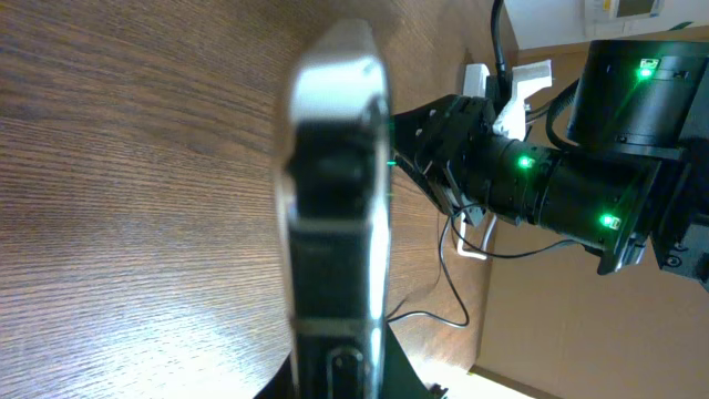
Q1. What's the distance to pixel x=612, y=319 from the camera position?
1. 43.7 cm
2. 75.2 cm
3. 129.7 cm
4. 223.5 cm
A1. 2

Q2. How far is pixel x=668, y=297 from me, looking through this camera?
1. 70.0 cm
2. 147.5 cm
A2. 1

Q3. Between pixel x=612, y=319 and pixel x=115, y=333, what's the distance?
1. 90.0 cm
2. 197.9 cm
A3. 1

Q4. Depth check: which is nearer the camera, pixel x=192, y=83 or pixel x=440, y=349?
1. pixel x=192, y=83
2. pixel x=440, y=349
A4. 1

Q5. Let me know the depth of pixel x=168, y=367.
1. 40.8 cm
2. 19.1 cm
3. 8.9 cm
A5. 2

Q6. Does pixel x=654, y=36 appear deeper in the image than pixel x=115, y=333?
1. No
2. Yes
A6. 2

